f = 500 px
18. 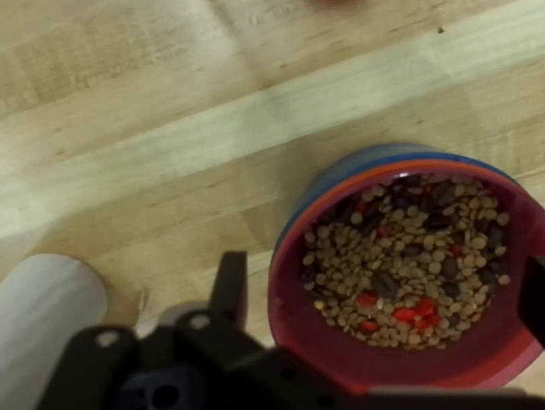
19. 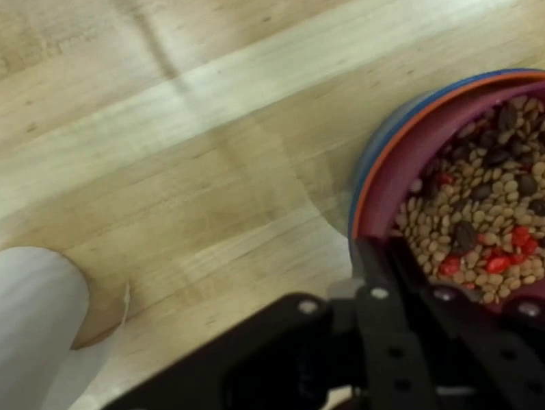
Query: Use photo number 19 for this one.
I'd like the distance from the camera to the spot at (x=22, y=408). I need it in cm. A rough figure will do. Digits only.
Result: 17
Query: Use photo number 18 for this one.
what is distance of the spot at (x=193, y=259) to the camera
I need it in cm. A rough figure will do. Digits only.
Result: 27
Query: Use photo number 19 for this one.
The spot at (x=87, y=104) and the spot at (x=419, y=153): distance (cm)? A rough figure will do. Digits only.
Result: 14
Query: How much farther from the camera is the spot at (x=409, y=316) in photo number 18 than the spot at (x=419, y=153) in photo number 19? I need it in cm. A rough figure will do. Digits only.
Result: 6
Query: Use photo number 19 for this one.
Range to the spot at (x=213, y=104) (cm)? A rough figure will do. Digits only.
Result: 23
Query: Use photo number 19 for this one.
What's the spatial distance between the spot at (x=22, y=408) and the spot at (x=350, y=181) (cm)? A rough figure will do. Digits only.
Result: 16
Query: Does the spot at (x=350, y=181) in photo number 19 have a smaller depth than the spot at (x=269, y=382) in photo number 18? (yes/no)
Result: No.
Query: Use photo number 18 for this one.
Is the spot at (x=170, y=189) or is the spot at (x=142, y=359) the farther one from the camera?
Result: spot at (x=170, y=189)
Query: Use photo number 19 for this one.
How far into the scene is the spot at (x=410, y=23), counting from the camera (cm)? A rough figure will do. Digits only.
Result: 22
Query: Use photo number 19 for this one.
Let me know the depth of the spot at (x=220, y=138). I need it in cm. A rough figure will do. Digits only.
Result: 23
